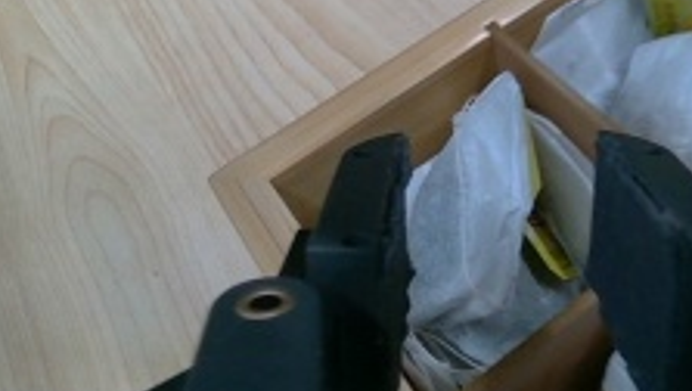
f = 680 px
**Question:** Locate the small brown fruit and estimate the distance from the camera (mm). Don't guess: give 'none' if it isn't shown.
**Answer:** none

